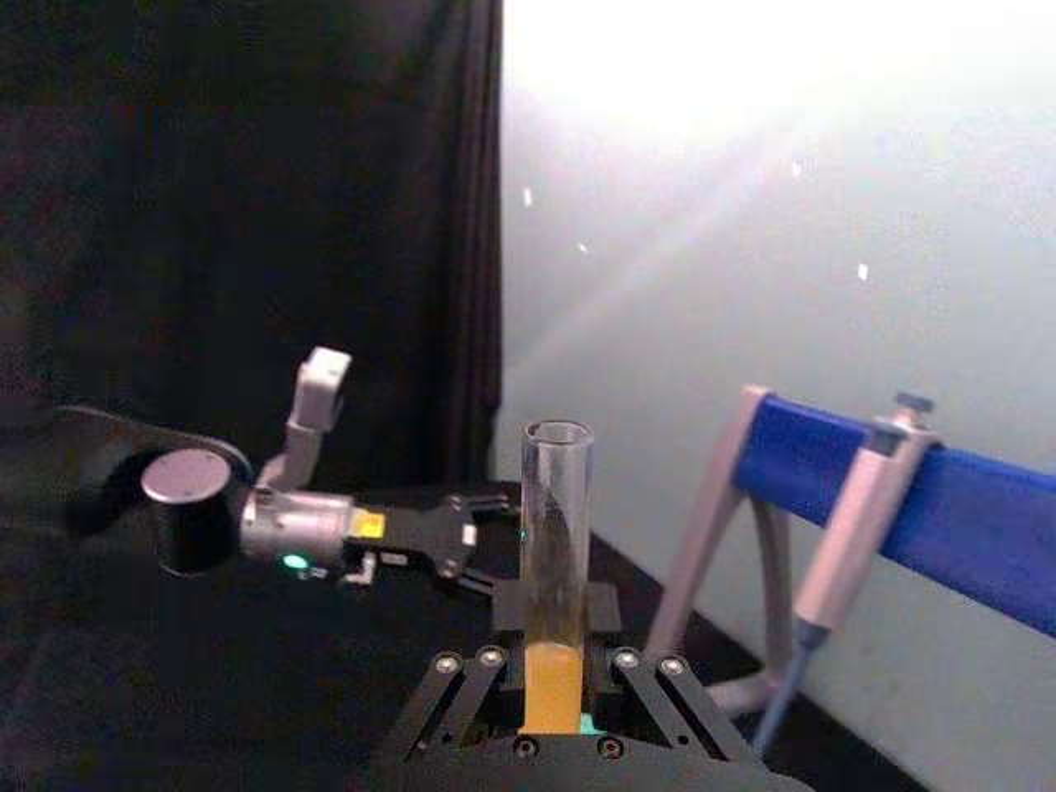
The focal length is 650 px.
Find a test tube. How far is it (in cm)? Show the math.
Location: (555, 449)
Endpoints: (520, 576), (586, 578)
Apparent size = sqrt((586 - 520)**2 + (578 - 576)**2) = 66 px
True size ~ 1.5 cm
Depth = focal length * true size / apparent size = 650 * 1.5 / 66 = 14.8 cm
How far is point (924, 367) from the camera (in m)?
0.46
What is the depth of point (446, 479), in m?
1.17
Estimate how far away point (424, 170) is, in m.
1.08
